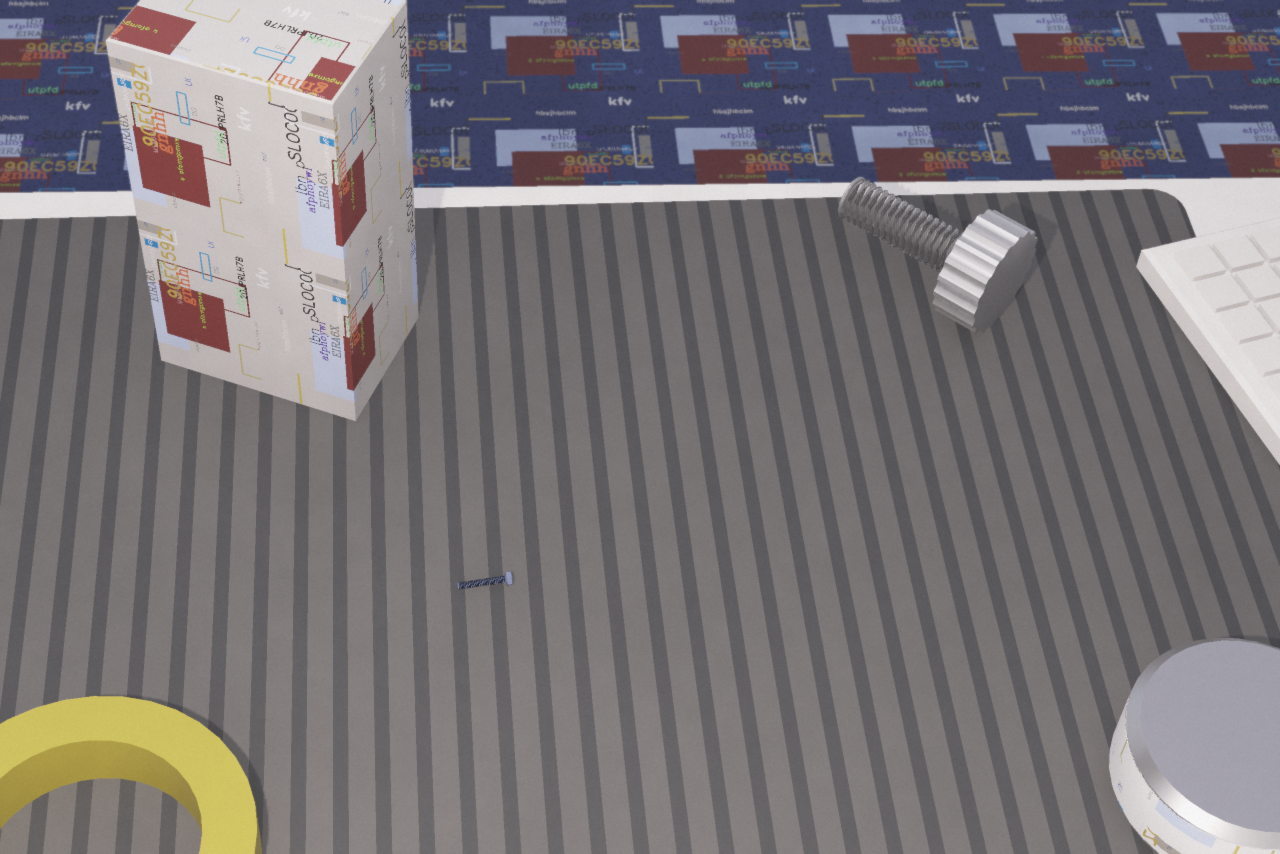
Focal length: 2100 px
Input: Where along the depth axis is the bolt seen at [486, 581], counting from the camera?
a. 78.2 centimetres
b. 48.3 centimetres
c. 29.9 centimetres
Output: a.
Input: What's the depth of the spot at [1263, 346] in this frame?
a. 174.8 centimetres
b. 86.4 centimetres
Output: b.
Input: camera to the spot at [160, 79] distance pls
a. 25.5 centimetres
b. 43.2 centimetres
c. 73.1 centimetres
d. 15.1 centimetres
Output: c.
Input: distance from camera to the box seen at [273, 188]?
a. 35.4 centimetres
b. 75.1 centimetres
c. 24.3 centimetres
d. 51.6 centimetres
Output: b.
